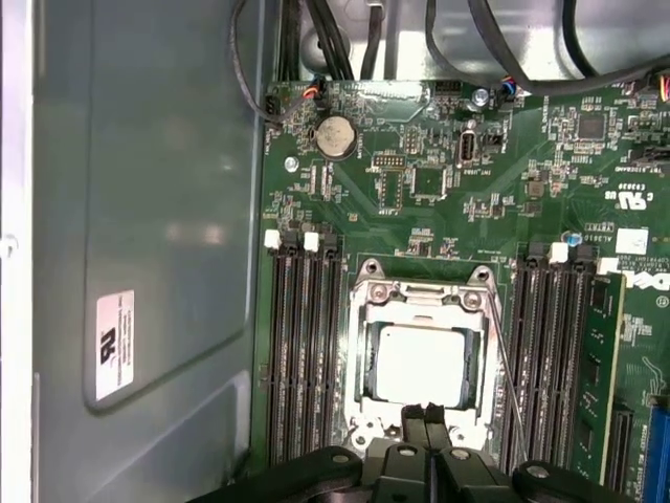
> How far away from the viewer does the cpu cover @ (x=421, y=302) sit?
Roughly 21 cm from the viewpoint.
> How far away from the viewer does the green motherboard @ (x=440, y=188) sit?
Roughly 21 cm from the viewpoint.
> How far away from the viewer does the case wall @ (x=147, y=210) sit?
Roughly 13 cm from the viewpoint.
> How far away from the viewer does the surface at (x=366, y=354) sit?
Roughly 22 cm from the viewpoint.
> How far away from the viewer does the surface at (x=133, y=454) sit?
Roughly 14 cm from the viewpoint.
